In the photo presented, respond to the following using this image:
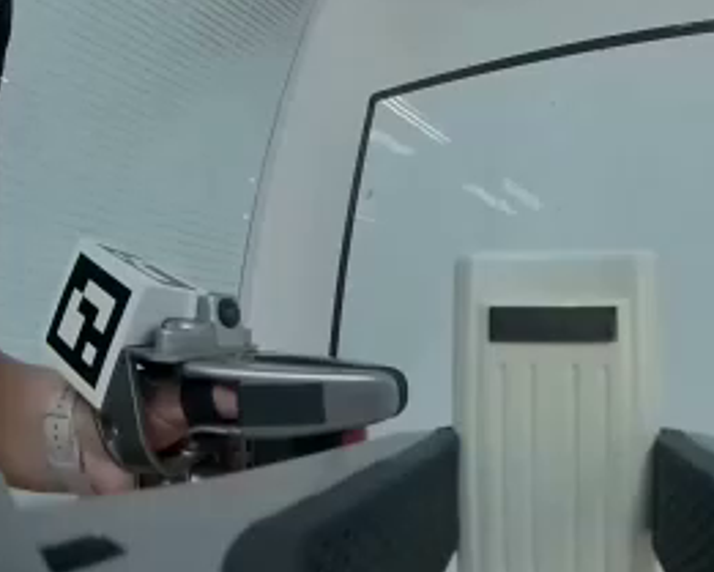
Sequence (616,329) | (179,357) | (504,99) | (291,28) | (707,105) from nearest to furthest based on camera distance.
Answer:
(616,329) < (179,357) < (707,105) < (504,99) < (291,28)

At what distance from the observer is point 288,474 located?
3.41 inches

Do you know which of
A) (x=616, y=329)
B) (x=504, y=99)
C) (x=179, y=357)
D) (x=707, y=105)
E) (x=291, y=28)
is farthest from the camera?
(x=291, y=28)

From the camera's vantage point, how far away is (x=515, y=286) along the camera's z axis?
0.108 meters

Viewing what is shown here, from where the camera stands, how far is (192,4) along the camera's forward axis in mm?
960

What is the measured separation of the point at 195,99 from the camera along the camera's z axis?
1008 mm

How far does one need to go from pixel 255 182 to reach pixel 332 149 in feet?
0.807

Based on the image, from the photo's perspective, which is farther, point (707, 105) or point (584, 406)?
point (707, 105)

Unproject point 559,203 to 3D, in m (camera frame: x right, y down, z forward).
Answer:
(0.266, -0.110, 0.506)

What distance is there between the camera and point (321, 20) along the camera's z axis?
115.4 cm

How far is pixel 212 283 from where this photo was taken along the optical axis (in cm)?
108.1

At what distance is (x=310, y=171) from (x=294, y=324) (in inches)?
16.36

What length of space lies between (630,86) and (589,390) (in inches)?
21.34

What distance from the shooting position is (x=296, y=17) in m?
1.112

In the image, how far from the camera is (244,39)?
1.047 meters

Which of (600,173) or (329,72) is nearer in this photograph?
(600,173)

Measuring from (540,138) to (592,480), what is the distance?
1.819ft

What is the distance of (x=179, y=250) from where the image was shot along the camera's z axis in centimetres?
103.1

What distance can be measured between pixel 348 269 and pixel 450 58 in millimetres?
759

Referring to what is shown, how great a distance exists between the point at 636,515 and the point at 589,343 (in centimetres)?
5.1

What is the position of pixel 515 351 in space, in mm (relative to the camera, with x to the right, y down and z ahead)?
(42, 19, 108)

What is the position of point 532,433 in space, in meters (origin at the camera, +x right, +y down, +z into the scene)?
(0.044, 0.042, 0.104)
